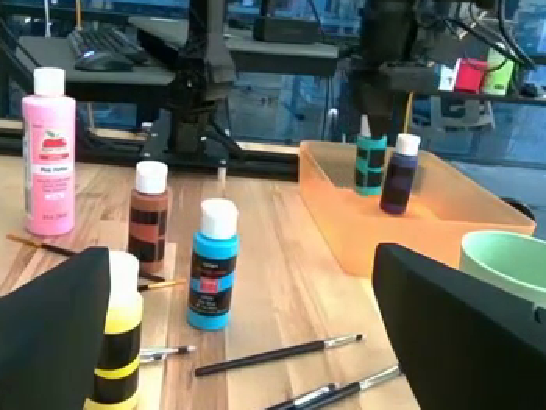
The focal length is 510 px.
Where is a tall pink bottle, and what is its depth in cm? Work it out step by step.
Pixel: (49, 106)
Opposite edges: (49, 67), (49, 236)
Size in pixels = 236 - 67 = 169 px
Physical size: about 16.5 cm
Depth = focal length * physical size / size in pixels = 510 * 16.5 / 169 = 49.8 cm
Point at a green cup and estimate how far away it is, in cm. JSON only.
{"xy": [514, 261], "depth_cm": 35.1}
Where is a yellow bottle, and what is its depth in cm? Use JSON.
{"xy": [111, 401], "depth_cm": 29.8}
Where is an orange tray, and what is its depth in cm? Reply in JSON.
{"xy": [454, 208], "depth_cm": 60.3}
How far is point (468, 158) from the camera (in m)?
3.591
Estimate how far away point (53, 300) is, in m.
0.077
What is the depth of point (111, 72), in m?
1.110
